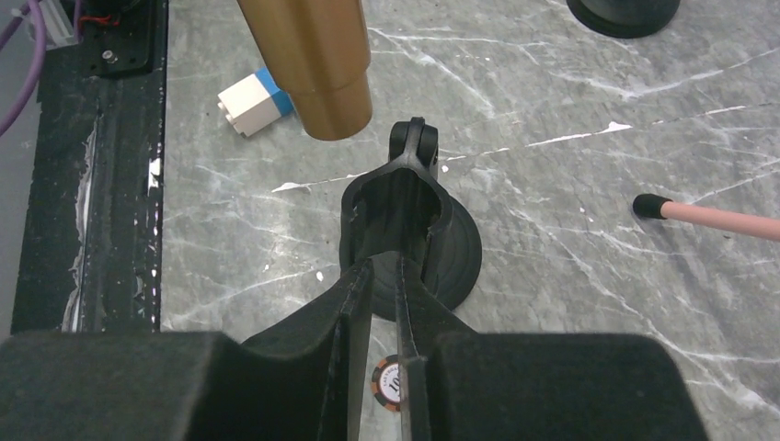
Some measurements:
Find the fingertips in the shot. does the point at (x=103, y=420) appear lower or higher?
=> lower
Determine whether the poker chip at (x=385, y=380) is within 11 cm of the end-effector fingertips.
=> no
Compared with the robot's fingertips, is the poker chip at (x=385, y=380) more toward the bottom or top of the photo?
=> bottom
